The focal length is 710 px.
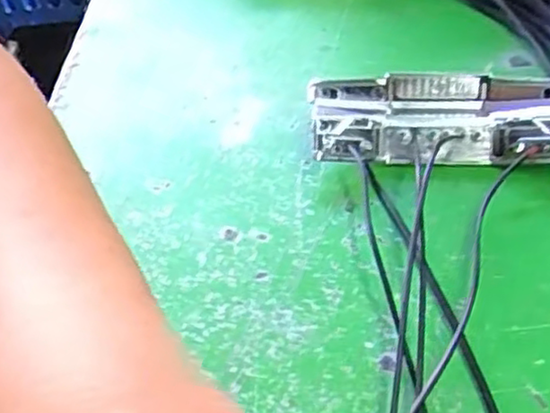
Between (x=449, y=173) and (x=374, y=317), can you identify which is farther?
(x=449, y=173)

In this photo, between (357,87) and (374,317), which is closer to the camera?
(374,317)

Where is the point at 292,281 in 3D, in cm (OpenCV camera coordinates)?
(0.6, 2.6, 24.3)

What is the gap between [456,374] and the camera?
0.685 ft

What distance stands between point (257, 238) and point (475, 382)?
0.300 feet

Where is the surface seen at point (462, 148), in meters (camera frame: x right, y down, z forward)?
(0.072, -0.022, 0.273)

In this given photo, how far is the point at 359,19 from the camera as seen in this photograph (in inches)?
14.42

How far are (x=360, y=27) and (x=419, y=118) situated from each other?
4.01 inches

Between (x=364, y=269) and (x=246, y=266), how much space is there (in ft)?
0.136

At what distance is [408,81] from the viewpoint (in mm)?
284

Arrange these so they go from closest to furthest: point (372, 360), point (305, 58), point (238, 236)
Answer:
point (372, 360)
point (238, 236)
point (305, 58)

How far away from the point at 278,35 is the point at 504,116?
0.433 ft

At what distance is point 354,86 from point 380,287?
0.088 meters

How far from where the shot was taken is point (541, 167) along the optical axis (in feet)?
0.860

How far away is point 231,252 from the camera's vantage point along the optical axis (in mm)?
255

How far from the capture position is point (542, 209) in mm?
254

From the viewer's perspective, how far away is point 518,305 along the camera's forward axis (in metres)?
0.226

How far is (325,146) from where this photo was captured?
268 mm

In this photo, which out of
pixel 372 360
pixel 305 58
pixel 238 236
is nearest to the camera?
pixel 372 360

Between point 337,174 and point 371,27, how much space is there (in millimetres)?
119

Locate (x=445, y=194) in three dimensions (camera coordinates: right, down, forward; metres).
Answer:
(0.064, -0.005, 0.264)

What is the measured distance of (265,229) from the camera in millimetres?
260

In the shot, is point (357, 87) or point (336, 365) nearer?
point (336, 365)
